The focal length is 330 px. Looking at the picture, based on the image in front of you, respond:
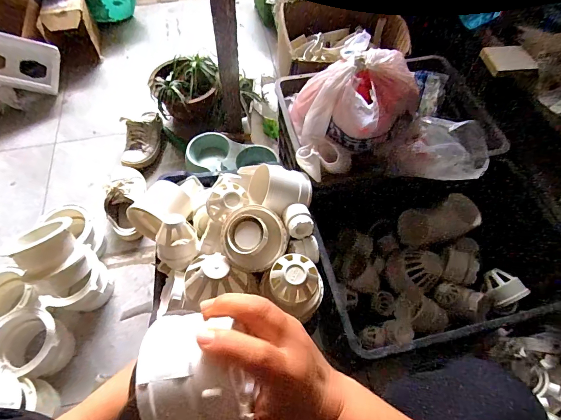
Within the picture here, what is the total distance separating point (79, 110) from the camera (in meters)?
1.230

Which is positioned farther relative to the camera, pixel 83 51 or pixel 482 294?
pixel 83 51

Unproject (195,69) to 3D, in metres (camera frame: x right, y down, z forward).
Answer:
(-0.270, -0.447, 1.057)

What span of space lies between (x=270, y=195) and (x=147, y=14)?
138.2 centimetres

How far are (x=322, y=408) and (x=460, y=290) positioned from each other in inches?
26.39

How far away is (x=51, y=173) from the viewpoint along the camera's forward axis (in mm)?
1079

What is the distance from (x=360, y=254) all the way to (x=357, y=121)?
1.199 ft

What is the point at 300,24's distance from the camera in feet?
3.770

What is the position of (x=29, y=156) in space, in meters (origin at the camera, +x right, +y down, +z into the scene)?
(-0.850, -0.180, 1.115)

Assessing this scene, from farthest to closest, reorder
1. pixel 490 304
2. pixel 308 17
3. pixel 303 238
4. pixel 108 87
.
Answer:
pixel 108 87
pixel 308 17
pixel 490 304
pixel 303 238

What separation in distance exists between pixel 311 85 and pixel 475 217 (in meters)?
0.507

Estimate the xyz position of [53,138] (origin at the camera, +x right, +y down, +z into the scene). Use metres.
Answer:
(-0.795, -0.249, 1.158)

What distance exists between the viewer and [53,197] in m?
1.032

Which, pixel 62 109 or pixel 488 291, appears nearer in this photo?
pixel 488 291

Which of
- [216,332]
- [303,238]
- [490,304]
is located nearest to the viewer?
[216,332]

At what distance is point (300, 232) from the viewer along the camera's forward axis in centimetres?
64.5

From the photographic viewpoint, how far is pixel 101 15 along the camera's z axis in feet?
4.623

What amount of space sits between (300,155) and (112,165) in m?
0.710

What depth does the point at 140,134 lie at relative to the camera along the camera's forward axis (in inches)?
42.15

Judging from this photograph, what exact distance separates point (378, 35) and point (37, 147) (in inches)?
48.14

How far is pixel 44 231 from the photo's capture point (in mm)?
731

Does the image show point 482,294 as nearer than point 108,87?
Yes

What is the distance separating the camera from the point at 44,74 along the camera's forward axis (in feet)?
4.055
